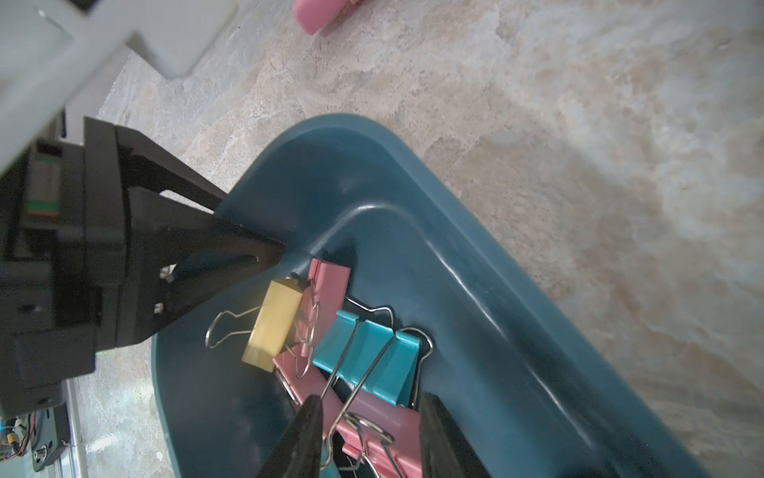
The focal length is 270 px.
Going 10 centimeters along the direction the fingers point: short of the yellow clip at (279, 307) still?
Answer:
no
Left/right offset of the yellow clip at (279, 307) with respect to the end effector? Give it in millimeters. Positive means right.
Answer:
-55
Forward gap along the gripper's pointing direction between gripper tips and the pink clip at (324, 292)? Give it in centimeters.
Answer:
6.5
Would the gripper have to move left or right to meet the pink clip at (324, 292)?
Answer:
left
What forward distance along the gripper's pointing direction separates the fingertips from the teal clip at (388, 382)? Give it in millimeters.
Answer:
27
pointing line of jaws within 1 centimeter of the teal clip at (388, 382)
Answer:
no
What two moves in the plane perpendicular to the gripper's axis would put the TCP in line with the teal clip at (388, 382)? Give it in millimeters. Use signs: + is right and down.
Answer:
8, 21
